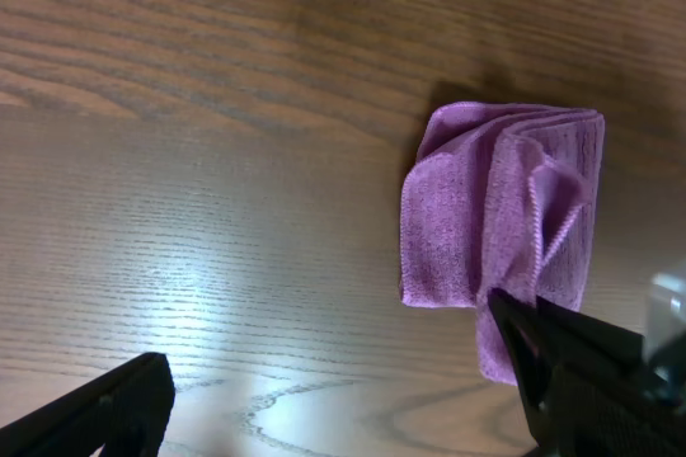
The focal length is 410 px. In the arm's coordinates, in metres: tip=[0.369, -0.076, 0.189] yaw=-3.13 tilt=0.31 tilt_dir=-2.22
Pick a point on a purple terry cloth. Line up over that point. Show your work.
Purple terry cloth: pixel (498, 194)
Where the gripper would land: (299, 218)
Error right in the picture ~ 0.108 m
Error up in the picture ~ 0.024 m
Picture right, in the arm's axes = (cos(yaw), sin(yaw)) = (cos(-3.13), sin(-3.13)) = (-1.000, -0.012)
Picture up, in the arm's axes = (-sin(yaw), cos(yaw)) = (0.012, -1.000)
Move = error right * picture right + error up * picture up = 0.108 * (-1.000, -0.012) + 0.024 * (0.012, -1.000) = (-0.108, -0.025) m
New position = tip + move = (0.369, -0.076) + (-0.108, -0.025) = (0.261, -0.101) m
Distance to move = sqrt((-0.108)**2 + (-0.025)**2) = 0.111 m
Lined up before the move (within 0.02 m)? 0.111 >= 0.02, so no
